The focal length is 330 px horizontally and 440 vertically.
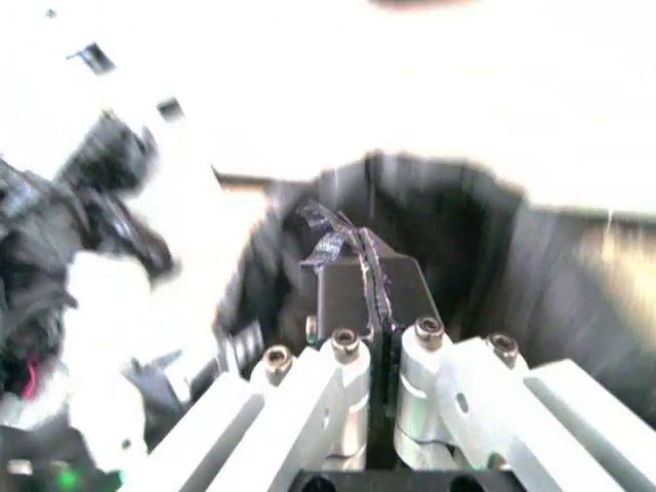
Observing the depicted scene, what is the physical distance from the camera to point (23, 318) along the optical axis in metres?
0.635

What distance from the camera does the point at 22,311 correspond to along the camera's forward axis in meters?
0.637

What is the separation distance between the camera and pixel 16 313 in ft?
2.084
